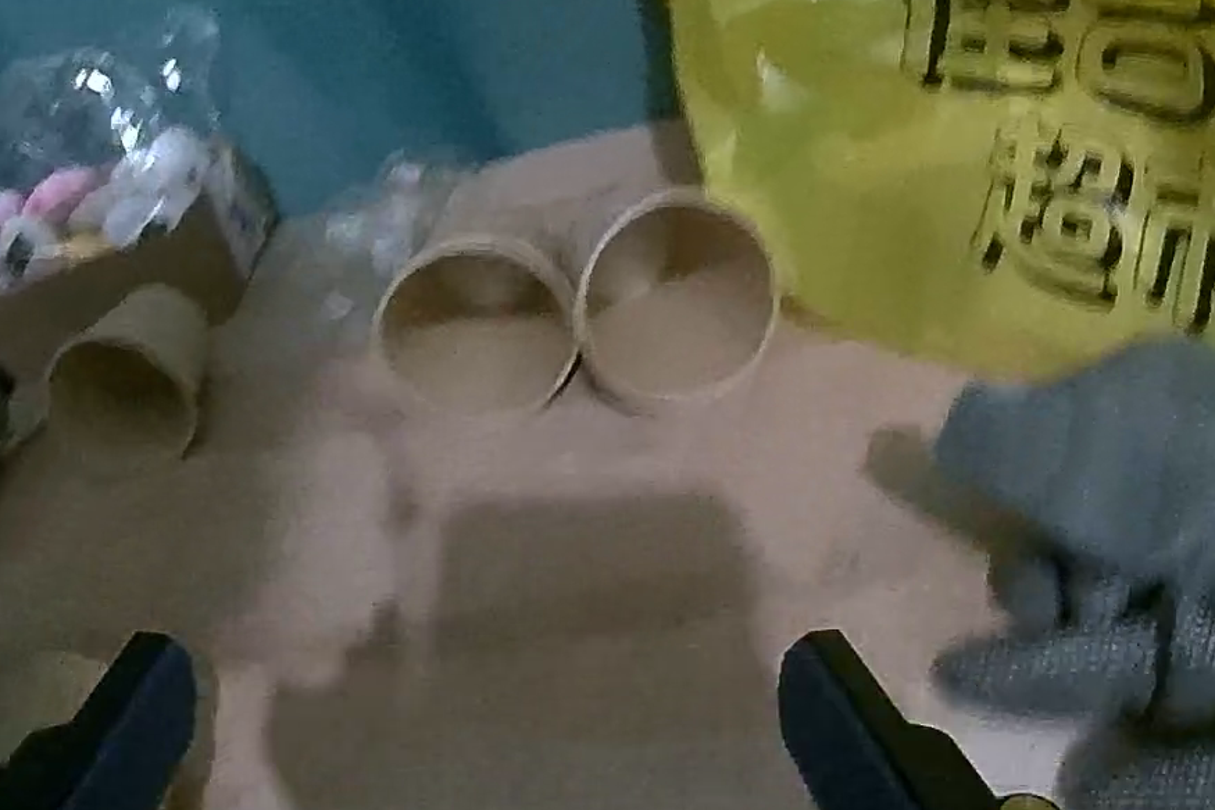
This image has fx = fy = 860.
Would nudging the camera rightward bring the grey glove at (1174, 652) closer to the middle of the view?
Yes
For a person facing the camera, which one is on their right, the brown paper cup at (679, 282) or the grey glove?
The brown paper cup
Would you be wrong to say the yellow plastic bag at (1081, 31) is in neither the centre nor the left of the picture?
No
Suppose the image is mirrored across its vertical midline. Is the yellow plastic bag at (1081, 31) then left or right of centre?
Left
Treated as a south-up map, would the brown paper cup lie to the north of the grey glove?
No
